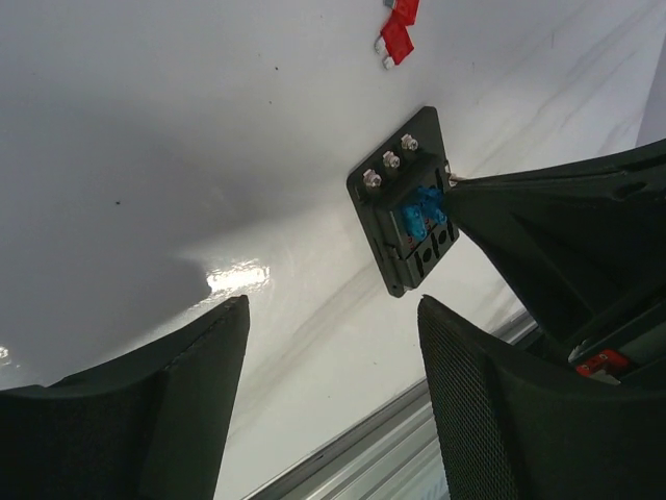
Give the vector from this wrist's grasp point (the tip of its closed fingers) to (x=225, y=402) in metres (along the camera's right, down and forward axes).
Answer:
(-0.027, 0.029, -0.025)

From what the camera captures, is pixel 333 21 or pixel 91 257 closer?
pixel 91 257

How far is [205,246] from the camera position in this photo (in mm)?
149

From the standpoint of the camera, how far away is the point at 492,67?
0.252m

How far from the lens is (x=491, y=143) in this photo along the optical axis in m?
0.277

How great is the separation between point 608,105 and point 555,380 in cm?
47.9

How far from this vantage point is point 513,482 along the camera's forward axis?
0.218ft

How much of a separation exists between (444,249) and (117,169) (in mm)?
171

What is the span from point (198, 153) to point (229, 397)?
81mm

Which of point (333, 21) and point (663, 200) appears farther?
point (333, 21)

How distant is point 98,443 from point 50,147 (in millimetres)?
83

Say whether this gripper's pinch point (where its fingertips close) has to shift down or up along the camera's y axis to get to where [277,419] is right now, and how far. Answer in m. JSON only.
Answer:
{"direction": "down", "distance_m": 0.065}

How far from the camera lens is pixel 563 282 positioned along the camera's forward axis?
0.508 ft

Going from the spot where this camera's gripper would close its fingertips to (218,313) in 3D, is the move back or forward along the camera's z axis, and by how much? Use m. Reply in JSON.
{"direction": "back", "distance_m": 0.022}

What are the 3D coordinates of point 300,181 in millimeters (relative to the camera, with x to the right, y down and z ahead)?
(-14, -29, 171)

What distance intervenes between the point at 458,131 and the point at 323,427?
0.190m

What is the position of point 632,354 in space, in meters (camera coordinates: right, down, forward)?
(0.100, 0.034, 0.134)

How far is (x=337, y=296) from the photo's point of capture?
0.209 metres

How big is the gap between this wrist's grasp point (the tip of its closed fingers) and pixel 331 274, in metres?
0.052

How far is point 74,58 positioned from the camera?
10.7cm

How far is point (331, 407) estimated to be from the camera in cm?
23.1

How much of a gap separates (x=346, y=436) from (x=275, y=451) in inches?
2.39

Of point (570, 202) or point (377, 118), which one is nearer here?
point (570, 202)

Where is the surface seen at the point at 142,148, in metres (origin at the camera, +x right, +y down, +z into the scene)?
(-0.059, -0.032, 0.125)

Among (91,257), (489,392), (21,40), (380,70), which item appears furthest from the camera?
(380,70)

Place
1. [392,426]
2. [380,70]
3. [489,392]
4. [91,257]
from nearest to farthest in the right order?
[489,392]
[91,257]
[380,70]
[392,426]

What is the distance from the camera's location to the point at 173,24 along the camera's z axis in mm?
121
